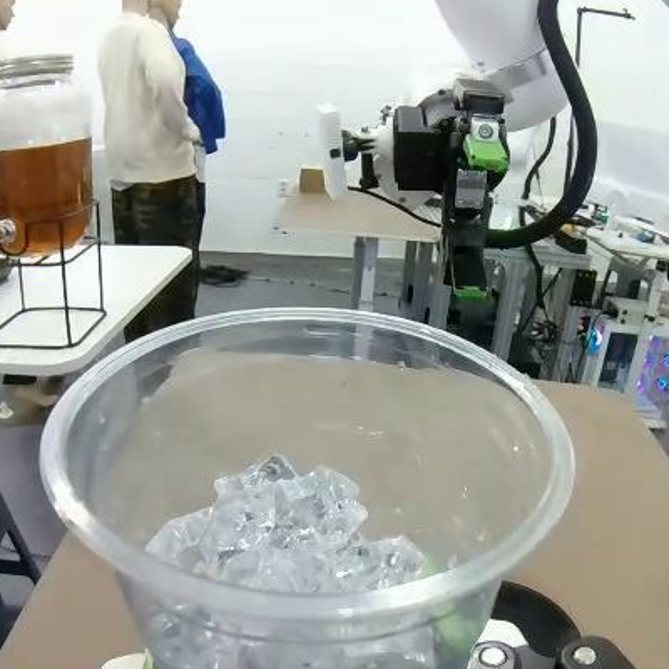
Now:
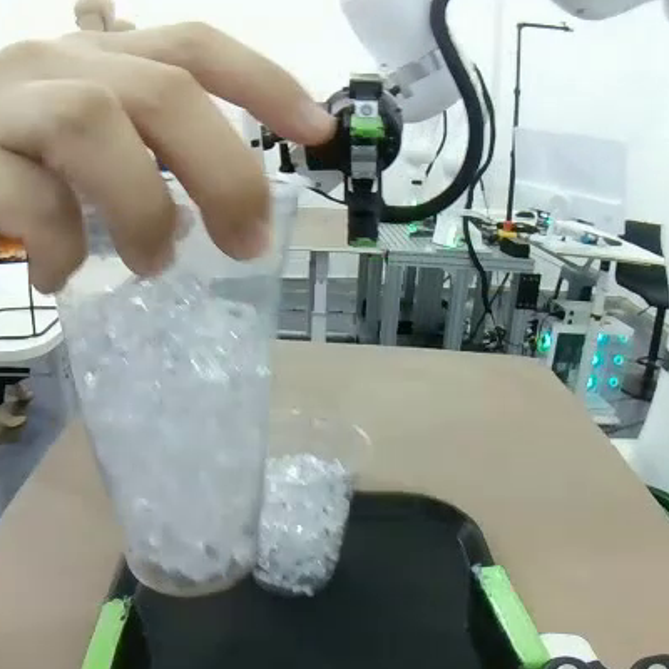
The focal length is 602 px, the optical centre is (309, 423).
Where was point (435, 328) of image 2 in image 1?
[484, 318]
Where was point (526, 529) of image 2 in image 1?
[620, 624]
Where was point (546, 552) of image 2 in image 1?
[641, 654]
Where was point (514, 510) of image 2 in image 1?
[608, 599]
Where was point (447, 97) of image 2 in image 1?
[553, 105]
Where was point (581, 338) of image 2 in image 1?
[633, 338]
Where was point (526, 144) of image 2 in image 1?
hidden
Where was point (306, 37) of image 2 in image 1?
[357, 12]
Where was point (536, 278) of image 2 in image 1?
[592, 275]
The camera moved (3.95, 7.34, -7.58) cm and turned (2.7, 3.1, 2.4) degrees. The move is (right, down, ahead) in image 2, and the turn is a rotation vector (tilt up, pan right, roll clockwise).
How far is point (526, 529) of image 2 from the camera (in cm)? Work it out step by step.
Match in image 1: (620, 624)
Lens distortion: too large to triangulate
Depth by eye ~ 48.2 cm
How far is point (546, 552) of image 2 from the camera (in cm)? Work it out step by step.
Match in image 1: (641, 654)
Lens distortion: too large to triangulate
Depth by eye ~ 45.6 cm
